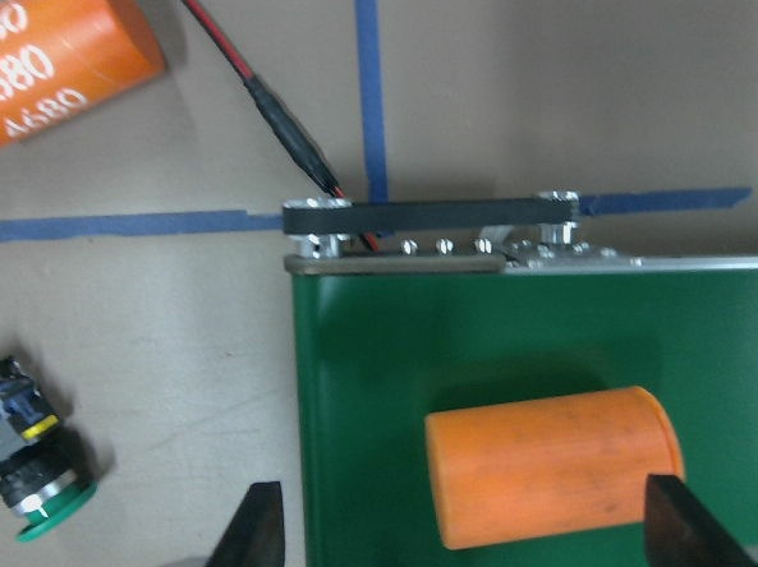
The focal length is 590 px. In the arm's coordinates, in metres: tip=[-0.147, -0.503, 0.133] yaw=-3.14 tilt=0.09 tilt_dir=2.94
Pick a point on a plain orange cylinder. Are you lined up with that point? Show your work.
Plain orange cylinder: pixel (527, 469)
Spot straight below the gripper: (431, 411)
Offset right in the image ≈ 0.031 m
Offset up in the image ≈ -0.015 m
Image right, in the arm's axes = (cos(yaw), sin(yaw)) = (cos(-3.14), sin(-3.14)) = (-1.000, -0.002)
Image up, in the arm's axes = (-sin(yaw), cos(yaw)) = (0.002, -1.000)
Move = offset right · image right + offset up · image up = 0.031 · (-1.000, -0.002) + (-0.015) · (0.002, -1.000) = (-0.031, 0.015) m
Goal = tip + move = (-0.147, -0.503) + (-0.031, 0.015) = (-0.178, -0.488) m
Distance to move = √((-0.031)² + 0.015²) = 0.034 m
Lined up (within 0.02 m)? 0.034 ≥ 0.02, so no
